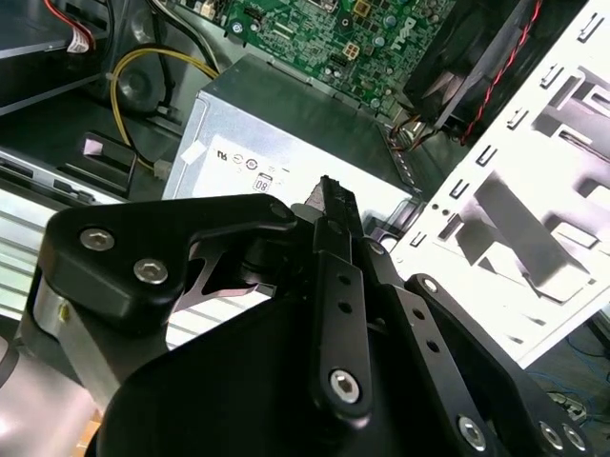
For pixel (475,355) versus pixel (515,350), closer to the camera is pixel (475,355).
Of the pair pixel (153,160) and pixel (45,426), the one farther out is pixel (45,426).
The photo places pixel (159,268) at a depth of 7.7 centimetres.
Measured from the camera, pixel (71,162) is 22.0 centimetres away.
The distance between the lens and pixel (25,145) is 23.0 centimetres.
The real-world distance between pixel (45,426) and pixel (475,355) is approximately 44.7 centimetres.
